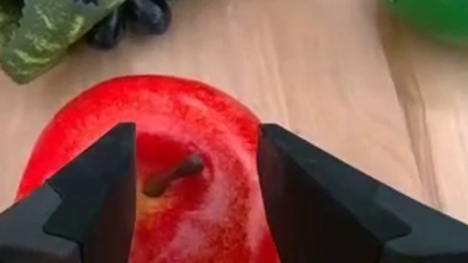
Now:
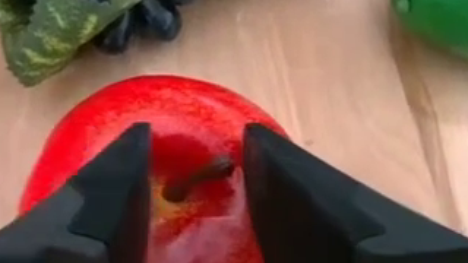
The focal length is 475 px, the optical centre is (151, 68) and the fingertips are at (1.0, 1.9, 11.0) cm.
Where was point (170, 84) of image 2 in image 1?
[148, 84]
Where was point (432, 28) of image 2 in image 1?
[417, 17]
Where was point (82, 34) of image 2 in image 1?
[70, 34]
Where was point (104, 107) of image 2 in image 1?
[87, 109]
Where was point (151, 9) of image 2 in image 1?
[140, 4]
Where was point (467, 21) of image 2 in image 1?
[451, 9]
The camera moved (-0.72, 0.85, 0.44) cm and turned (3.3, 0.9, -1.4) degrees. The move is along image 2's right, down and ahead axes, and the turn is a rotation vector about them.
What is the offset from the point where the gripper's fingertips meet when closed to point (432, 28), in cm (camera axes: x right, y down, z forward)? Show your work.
In image 1: (417, 17)
Lens distortion: small
With the camera's turn undone = (417, 17) rotated by (-3.3, -0.9, 1.4) degrees = (407, 51)
Parallax in x = 407 − 432 = -25 px
Pixels from centre = 407 − 151 = 256 px
Depth = (focal length × move right − pixels from centre × move ahead) / parallax = (475 × (-0.72) − 256 × 0.44) / (-25) = (-342 − 112.64) / (-25) = -454.64 / (-25) = 18.2 cm
Right of the camera = (x − centre x) × depth / focal length = (432 − 151) × 18.2 / 475 = 10.8 cm
Down from the camera = (y − centre y) × depth / focal length = (28 − 68) × 18.2 / 475 = -1.5 cm
From the fingertips = (right, down, depth) − fingertips = (10.8, -1.5, 18.2) − (1.0, 1.9, 11.0) = (9.8, -3.4, 7.2) cm
Between the fingers? no
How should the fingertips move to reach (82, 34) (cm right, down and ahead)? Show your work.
In image 1: (70, 34)
Lens distortion: small
With the camera's turn undone = (70, 34) rotated by (-3.3, -0.9, 1.4) degrees = (63, 59)
Parallax in y = 59 − 34 = 25 px
Pixels from centre = 59 − 68 = -9 px
Depth = (focal length × move down − pixels from centre × move ahead) / parallax = (475 × 0.85 − (-9) × 0.44) / 25 = (403.75 − (-3.96)) / 25 = 407.71 / 25 = 16.3 cm
Right of the camera = (x − centre x) × depth / focal length = (82 − 151) × 16.3 / 475 = -2.4 cm
Down from the camera = (y − centre y) × depth / focal length = (34 − 68) × 16.3 / 475 = -1.2 cm
From the fingertips = (right, down, depth) − fingertips = (-2.4, -1.2, 16.3) − (1.0, 1.9, 11.0) = (-3.4, -3.1, 5.3) cm
Between the fingers? no
